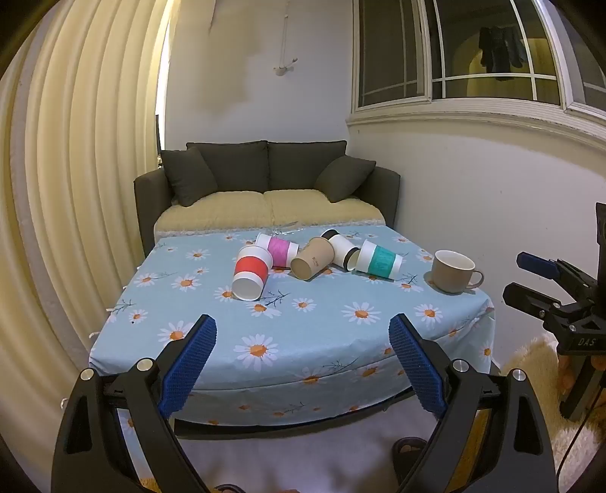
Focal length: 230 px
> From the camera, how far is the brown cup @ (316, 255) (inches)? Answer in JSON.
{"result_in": 18.6}
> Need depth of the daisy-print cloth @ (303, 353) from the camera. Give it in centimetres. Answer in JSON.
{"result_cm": 30.5}
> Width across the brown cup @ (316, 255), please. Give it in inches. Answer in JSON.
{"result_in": 2.3}
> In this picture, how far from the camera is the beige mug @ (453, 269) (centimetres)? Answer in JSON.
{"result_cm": 40.5}
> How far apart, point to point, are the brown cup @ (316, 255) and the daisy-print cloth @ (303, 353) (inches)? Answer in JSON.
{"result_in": 8.5}
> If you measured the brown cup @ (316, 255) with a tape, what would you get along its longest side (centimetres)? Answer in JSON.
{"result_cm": 10.3}
